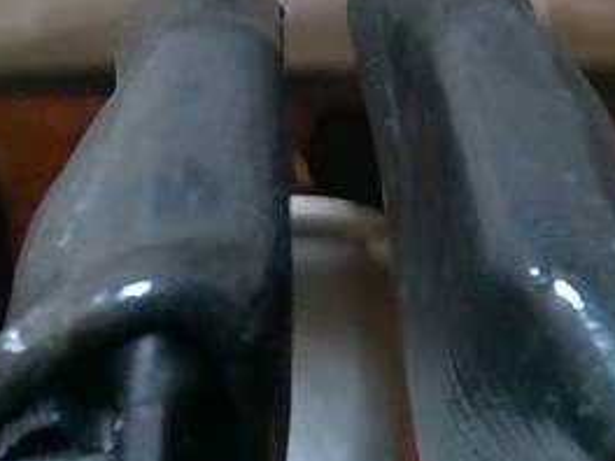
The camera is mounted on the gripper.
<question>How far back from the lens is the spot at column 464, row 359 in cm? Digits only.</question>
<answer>6.6</answer>
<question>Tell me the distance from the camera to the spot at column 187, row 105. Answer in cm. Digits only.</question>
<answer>6.3</answer>
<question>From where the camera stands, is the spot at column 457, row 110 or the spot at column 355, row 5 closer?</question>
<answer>spot at column 457, row 110</answer>
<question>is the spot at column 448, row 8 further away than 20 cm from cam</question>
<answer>No.</answer>
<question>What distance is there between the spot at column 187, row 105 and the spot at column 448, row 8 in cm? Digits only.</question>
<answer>2.4</answer>
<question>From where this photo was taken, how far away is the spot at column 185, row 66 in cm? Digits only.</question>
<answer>6.6</answer>
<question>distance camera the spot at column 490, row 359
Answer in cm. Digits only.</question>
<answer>6.4</answer>
